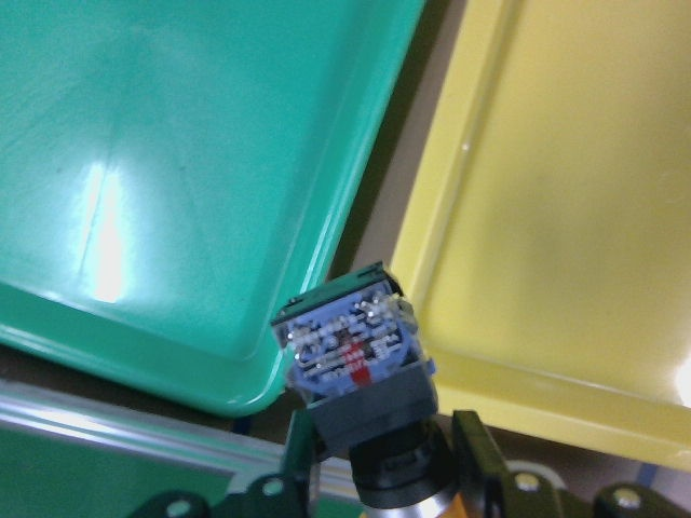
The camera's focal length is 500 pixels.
Please tell me the depth of the spot at pixel (14,89) as seen from the camera. Reply in plain English. -> Roughly 25.3 cm from the viewpoint.
Let me check the distance from the spot at pixel (160,201) to the spot at pixel (471,399). Reply in plain English. -> My estimate is 19.0 cm.
From this vantage point, how far off is the spot at pixel (160,201)? Reply in plain English. -> Maybe 26.2 cm.
Quick check: how far is the spot at pixel (533,421) from the spot at pixel (628,412)? Reply in plain English. -> roughly 5.9 cm
From this vantage point, how far off is the spot at pixel (248,295)? Reply in plain English. -> 27.1 cm from the camera.
For the log: distance between the spot at pixel (14,89) and the spot at pixel (248,295)? Reply in plain English. -> Best guess: 15.9 cm.
